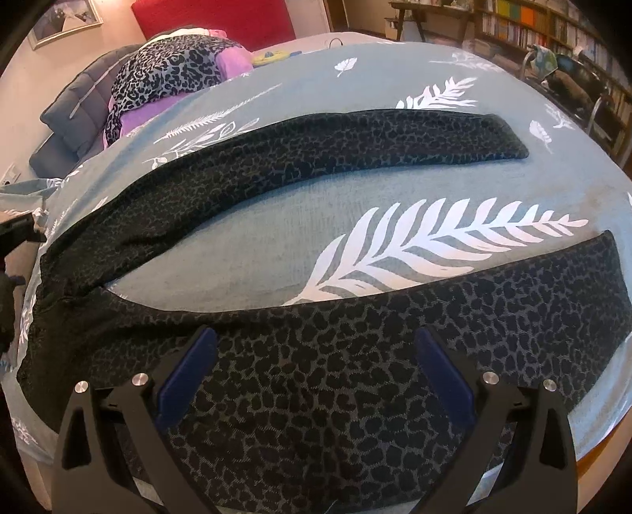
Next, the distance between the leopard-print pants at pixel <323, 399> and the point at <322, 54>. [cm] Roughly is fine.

66 centimeters

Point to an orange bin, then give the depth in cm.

no orange bin in this image

